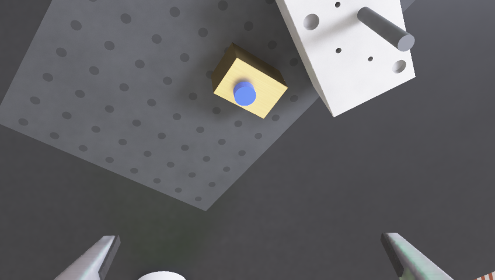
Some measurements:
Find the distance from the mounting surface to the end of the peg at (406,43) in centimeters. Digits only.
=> 7
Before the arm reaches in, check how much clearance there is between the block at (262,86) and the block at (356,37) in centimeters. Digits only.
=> 3
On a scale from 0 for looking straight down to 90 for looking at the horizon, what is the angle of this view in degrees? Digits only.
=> 37
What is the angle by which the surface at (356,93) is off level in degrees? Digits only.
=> 0
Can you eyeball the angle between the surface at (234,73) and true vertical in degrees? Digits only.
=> 90
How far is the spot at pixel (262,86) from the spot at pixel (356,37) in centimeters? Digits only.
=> 10
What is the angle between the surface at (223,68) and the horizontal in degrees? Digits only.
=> 90
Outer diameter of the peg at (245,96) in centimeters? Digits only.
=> 2
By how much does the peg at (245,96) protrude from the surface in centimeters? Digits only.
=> 1
